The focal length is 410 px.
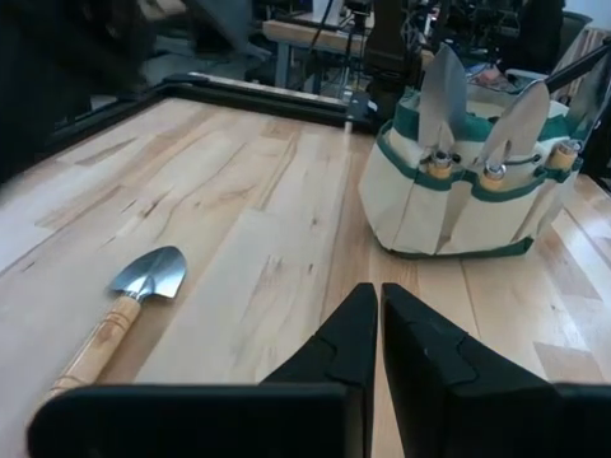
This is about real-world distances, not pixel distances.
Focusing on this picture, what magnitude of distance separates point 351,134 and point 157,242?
43.7cm

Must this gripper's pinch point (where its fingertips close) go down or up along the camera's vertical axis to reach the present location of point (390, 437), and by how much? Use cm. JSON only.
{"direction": "down", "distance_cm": 10.2}

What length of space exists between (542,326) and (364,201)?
0.636ft

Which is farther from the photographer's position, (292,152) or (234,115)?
(234,115)

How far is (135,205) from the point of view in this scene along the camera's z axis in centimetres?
43.4

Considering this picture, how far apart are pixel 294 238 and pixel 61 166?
0.286 meters

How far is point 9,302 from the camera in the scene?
0.303 metres

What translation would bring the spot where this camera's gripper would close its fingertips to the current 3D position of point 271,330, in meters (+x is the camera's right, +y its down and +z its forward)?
(-0.044, 0.054, 0.195)

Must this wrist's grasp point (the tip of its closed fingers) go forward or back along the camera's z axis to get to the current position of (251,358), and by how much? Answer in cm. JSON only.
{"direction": "forward", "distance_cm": 17.1}

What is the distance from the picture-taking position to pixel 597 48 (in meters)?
0.609

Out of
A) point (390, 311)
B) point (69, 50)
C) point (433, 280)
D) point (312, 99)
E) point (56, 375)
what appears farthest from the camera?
point (312, 99)

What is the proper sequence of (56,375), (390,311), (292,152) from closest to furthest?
1. (390,311)
2. (56,375)
3. (292,152)

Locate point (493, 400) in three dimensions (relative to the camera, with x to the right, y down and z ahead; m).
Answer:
(0.020, 0.018, 0.042)

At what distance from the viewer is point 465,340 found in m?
0.070

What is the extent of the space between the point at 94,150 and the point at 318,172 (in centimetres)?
28.2

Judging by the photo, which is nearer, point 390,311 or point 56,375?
point 390,311

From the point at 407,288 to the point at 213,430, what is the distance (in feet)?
1.133

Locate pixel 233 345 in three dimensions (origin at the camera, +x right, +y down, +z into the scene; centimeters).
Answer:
(-4.9, 8.0, 28.8)

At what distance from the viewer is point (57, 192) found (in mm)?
439

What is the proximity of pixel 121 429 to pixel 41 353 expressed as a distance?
281 millimetres

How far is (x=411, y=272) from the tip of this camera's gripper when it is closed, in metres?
0.289

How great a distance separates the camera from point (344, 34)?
209.9 cm

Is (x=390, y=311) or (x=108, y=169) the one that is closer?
(x=390, y=311)

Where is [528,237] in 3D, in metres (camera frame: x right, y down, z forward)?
(0.228, 0.008, 0.401)

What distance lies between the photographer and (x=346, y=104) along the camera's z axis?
0.814 meters

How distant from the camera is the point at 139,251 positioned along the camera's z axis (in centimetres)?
36.9

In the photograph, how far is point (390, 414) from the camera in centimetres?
25.1
